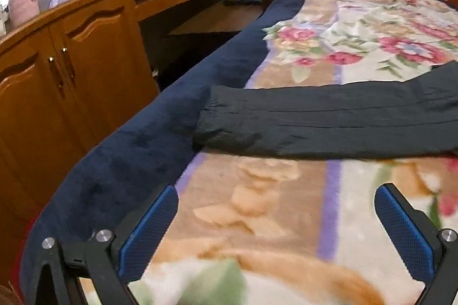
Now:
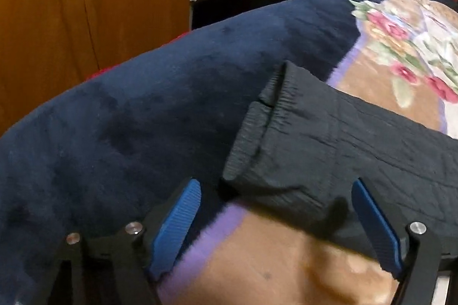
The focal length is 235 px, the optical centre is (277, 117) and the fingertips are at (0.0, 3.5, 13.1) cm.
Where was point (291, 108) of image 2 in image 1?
[216, 104]
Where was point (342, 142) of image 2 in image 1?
[245, 108]
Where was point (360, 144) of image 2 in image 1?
[256, 107]
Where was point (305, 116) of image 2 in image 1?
[224, 105]
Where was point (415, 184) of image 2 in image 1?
[296, 114]
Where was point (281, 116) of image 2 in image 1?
[213, 109]
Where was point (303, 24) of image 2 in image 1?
[225, 62]
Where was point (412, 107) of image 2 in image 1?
[306, 79]
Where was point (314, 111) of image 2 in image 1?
[228, 102]
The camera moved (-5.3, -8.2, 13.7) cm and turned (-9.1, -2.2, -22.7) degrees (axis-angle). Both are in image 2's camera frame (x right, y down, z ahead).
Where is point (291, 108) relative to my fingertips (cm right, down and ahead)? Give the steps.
In image 1: (216, 104)
Lens distortion: small
Without the rotation = (216, 104) rotated by (9.1, 2.2, 22.7) degrees = (241, 46)
Disparity in y = 46 - 108 = -62 px
Pixels from centre = 46 - 117 = -71 px
Depth = (focal length * move down - pixels from centre * move ahead) / disparity = (235 * (-8.2) - (-71) * 13.7) / (-62) = (-1927 - (-972.7)) / (-62) = -954.3 / (-62) = 15.4 cm
Right of the camera = (x - centre x) * depth / focal length = (291 - 277) * 15.4 / 235 = 0.9 cm
Down from the camera = (y - centre y) * depth / focal length = (108 - 117) * 15.4 / 235 = -0.6 cm
Offset = (right, down, depth) - fingertips = (0.9, -0.6, 15.4) - (0.0, 3.5, 13.1) = (0.9, -4.1, 2.3) cm
Between the fingers? no
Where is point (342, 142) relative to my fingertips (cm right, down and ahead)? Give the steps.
In image 1: (245, 108)
Lens distortion: small
Without the rotation = (245, 108) rotated by (9.1, 2.2, 22.7) degrees = (267, 61)
Disparity in y = 61 - 142 = -81 px
Pixels from centre = 61 - 117 = -56 px
Depth = (focal length * move down - pixels from centre * move ahead) / disparity = (235 * (-8.2) - (-56) * 13.7) / (-81) = (-1927 - (-767.2)) / (-81) = -1159.8 / (-81) = 14.3 cm
Right of the camera: about 4.1 cm
Down from the camera: about 1.6 cm
Offset = (right, down, depth) - fingertips = (4.1, 1.6, 14.3) - (0.0, 3.5, 13.1) = (4.1, -1.9, 1.2) cm
Between the fingers? no
